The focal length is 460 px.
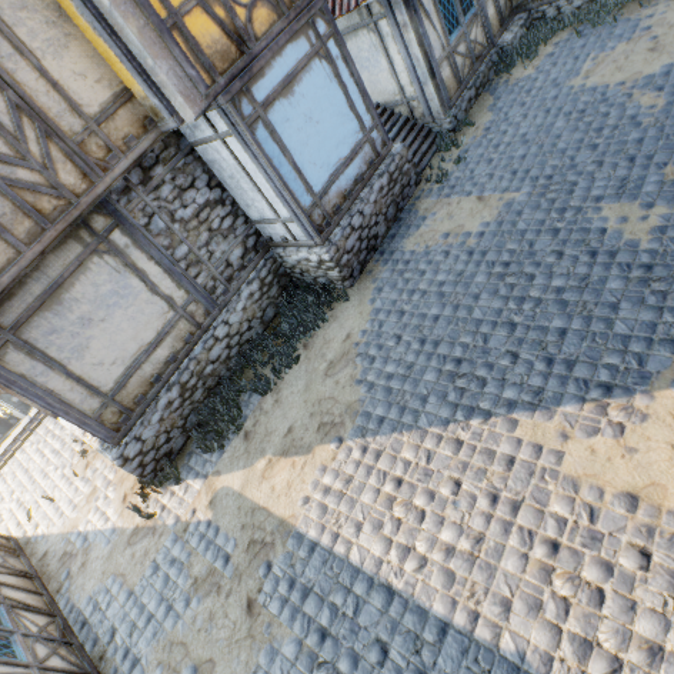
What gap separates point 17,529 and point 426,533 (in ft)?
30.5

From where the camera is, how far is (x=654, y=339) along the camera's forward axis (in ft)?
17.9

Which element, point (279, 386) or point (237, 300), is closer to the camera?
point (279, 386)

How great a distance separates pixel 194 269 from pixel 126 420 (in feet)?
9.85

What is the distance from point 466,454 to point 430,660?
90.0 inches

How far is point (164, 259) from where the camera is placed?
27.2 feet

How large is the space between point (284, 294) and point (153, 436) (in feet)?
12.8

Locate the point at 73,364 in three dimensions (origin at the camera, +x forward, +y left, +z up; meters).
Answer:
(7.45, 4.21, -0.46)

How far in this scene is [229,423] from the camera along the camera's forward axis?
8.17 meters

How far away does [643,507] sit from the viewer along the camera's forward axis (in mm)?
4445

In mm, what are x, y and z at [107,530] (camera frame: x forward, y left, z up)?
(8366, 4177, -3552)

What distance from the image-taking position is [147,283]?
8.12 metres

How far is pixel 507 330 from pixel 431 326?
1.26 m

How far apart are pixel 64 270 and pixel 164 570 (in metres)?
4.90

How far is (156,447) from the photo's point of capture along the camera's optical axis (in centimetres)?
839

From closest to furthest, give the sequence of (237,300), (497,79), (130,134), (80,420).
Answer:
(130,134) < (80,420) < (237,300) < (497,79)

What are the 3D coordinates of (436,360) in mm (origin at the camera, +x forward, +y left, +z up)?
(6983, -1540, -372)

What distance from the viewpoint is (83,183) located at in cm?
674

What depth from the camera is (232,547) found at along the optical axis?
671 centimetres

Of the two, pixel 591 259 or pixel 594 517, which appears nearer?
pixel 594 517

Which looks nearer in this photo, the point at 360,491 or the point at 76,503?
the point at 360,491

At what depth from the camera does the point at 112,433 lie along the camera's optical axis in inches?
314

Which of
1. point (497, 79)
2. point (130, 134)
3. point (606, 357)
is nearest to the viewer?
point (606, 357)
